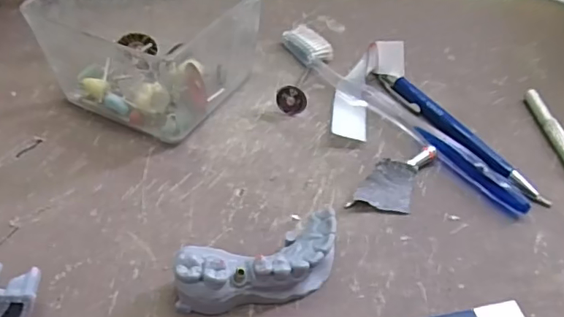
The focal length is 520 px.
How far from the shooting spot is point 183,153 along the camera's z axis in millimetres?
280

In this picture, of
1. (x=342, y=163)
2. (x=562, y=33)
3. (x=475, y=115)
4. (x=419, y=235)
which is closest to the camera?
(x=419, y=235)

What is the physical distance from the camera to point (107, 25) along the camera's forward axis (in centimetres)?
31.6

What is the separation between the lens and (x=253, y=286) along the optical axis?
0.695ft

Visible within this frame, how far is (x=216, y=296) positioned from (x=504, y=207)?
0.148 meters

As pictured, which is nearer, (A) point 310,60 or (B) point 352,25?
(A) point 310,60

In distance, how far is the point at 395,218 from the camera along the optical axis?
0.826 ft

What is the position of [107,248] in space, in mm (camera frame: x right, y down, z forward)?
(-79, 41, 236)

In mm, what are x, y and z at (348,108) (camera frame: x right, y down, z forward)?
(39, -30, 308)

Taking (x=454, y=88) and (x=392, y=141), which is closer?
(x=392, y=141)

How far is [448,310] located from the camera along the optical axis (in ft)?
0.716

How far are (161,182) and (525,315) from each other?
17.8 cm

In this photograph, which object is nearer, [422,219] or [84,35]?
[422,219]

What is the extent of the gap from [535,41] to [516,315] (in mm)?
224

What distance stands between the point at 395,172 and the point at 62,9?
0.200m

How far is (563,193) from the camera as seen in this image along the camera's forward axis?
0.869 feet

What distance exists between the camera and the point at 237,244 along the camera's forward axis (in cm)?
23.9

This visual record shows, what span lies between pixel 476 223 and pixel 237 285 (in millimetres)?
120

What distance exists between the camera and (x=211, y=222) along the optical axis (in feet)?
0.811

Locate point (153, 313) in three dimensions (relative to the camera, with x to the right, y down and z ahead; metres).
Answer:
(-0.053, 0.064, 0.213)

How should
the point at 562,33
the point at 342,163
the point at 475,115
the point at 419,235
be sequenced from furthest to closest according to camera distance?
the point at 562,33 → the point at 475,115 → the point at 342,163 → the point at 419,235

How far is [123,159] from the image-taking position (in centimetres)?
27.6

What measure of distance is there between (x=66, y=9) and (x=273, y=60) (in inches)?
5.06
